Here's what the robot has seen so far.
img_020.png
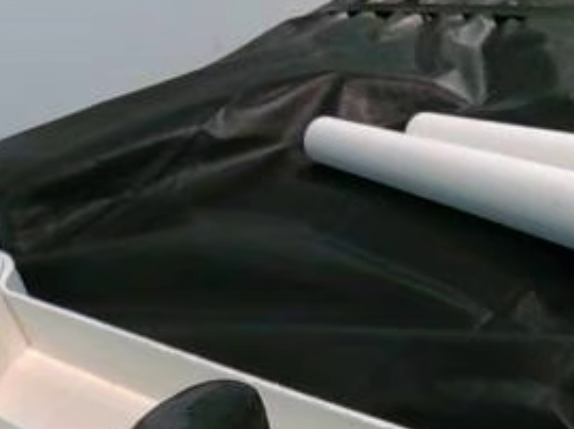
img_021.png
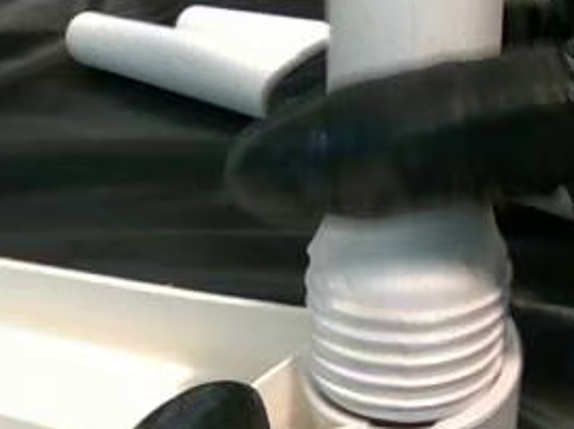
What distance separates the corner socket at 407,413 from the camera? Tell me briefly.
Roughly 18.3 centimetres.
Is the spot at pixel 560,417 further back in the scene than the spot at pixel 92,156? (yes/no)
No
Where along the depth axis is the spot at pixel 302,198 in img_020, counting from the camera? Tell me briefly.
Approximately 39.2 centimetres.
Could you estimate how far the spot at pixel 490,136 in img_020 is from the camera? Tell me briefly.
About 36.9 centimetres from the camera.
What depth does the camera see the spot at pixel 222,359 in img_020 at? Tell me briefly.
Somewhere near 31.2 centimetres.
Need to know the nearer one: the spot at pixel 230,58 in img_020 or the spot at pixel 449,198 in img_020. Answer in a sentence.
The spot at pixel 449,198 in img_020 is closest.
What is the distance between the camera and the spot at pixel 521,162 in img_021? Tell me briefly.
15.8 centimetres from the camera.
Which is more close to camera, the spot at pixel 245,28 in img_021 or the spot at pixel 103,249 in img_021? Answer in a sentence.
The spot at pixel 103,249 in img_021 is nearer.
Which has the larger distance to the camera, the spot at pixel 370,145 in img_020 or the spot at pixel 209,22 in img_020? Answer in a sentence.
The spot at pixel 209,22 in img_020 lies farther out.
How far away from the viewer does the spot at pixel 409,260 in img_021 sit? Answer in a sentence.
It's roughly 17.3 centimetres from the lens.
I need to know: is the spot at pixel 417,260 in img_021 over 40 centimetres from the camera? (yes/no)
No
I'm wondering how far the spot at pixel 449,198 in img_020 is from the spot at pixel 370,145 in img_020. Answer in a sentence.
It's about 4.8 centimetres.
